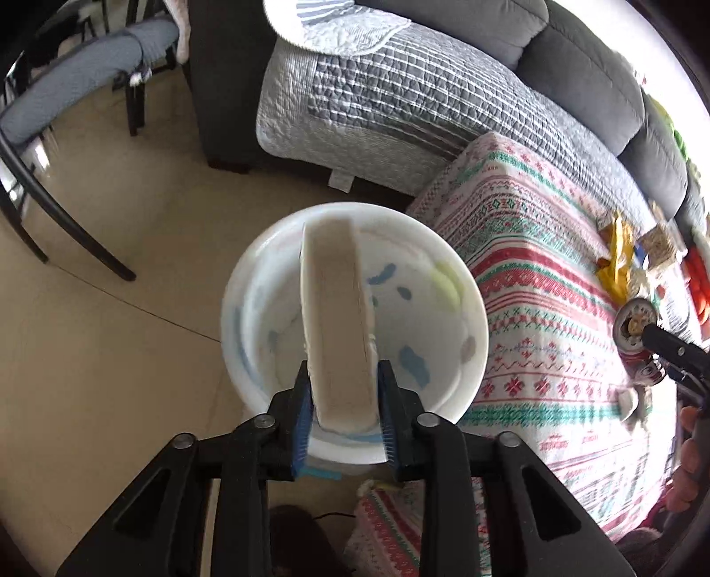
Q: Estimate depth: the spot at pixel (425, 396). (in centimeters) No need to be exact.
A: around 23cm
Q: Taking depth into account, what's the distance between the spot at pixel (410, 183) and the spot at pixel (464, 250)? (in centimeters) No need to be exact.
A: around 25cm
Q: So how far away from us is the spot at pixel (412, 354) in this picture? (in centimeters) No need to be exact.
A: around 30cm
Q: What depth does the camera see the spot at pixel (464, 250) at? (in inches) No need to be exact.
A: around 12in
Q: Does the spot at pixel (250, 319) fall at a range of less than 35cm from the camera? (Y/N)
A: Y
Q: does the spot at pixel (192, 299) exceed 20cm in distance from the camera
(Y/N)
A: Y
